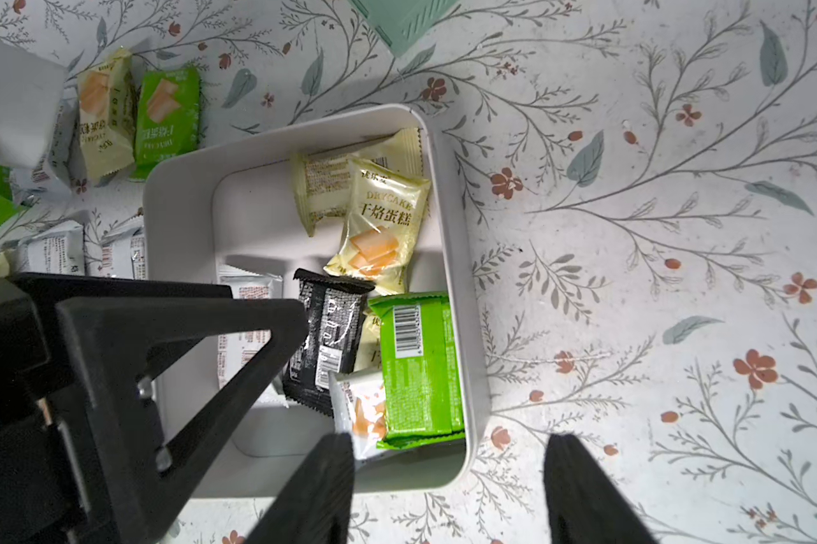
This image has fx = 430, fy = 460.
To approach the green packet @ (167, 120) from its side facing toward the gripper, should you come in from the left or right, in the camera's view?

right

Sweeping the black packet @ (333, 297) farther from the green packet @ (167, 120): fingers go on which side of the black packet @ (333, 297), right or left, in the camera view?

left

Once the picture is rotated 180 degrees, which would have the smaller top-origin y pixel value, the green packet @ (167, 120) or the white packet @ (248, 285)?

the white packet

